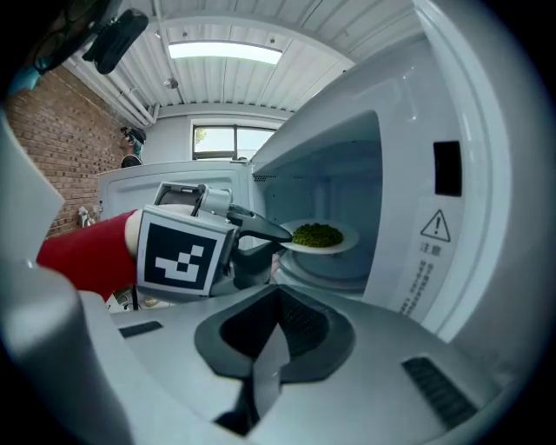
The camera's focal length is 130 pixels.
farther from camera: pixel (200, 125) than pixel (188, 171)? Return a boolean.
true
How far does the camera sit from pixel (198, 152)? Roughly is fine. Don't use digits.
two hundred six centimetres
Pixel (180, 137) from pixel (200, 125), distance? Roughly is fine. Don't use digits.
forty-seven centimetres
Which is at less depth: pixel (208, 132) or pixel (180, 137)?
pixel (180, 137)
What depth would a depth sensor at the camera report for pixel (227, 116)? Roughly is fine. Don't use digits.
one hundred ninety-one centimetres
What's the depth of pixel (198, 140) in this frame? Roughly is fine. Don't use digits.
two hundred two centimetres
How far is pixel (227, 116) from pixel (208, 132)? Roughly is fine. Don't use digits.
forty-seven centimetres
